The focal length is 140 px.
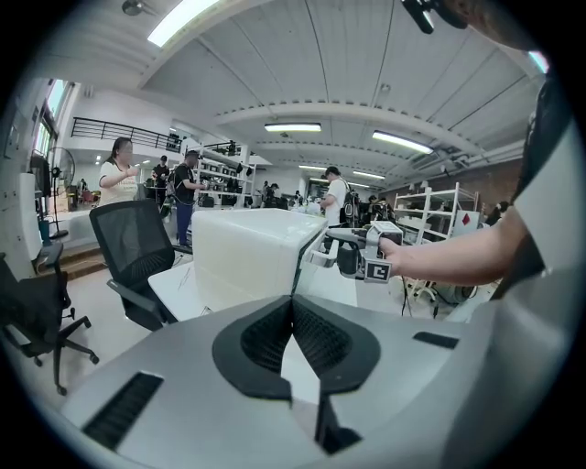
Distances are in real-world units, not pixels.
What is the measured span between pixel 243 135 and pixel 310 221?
4471 millimetres

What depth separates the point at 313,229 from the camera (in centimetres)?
30.1

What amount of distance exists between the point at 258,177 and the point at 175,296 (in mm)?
5340

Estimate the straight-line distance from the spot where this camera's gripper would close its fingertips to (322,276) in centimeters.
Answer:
56.6

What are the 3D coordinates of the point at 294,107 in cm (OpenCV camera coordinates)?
(4.4, -224.6, 202.8)

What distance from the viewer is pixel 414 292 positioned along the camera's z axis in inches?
66.80

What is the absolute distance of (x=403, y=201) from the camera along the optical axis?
382.8cm

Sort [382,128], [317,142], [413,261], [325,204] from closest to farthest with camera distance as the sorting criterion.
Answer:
[413,261] < [325,204] < [382,128] < [317,142]

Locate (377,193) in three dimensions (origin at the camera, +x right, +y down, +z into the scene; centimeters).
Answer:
(305.4, -131.2, 437.8)

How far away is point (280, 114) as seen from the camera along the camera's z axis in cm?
221.7

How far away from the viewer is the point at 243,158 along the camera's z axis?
394.5 cm

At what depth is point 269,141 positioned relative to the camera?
399.7cm

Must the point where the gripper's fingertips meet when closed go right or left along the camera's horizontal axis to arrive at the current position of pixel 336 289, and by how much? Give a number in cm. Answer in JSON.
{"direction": "right", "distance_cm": 17.7}

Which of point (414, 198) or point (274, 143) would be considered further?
point (274, 143)

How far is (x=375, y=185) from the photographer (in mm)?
4323

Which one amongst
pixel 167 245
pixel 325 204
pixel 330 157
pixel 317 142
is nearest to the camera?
pixel 167 245

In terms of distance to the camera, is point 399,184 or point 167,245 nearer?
point 167,245

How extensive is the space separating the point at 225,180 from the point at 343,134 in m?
3.137

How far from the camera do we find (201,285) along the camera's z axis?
0.296 metres

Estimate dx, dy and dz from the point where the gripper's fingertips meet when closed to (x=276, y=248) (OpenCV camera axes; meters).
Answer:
(-0.030, -0.026, 0.093)

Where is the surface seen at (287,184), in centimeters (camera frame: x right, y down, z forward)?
(-14.2, -163.2, 475.3)

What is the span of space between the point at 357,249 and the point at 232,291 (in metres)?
0.303

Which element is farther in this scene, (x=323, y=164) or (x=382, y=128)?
(x=323, y=164)

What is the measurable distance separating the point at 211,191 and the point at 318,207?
282.6 cm

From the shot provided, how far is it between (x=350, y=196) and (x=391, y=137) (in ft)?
4.994

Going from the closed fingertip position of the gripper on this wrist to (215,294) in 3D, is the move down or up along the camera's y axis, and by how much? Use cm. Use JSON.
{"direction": "down", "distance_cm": 9.7}

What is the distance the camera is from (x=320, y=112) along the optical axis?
194.0cm
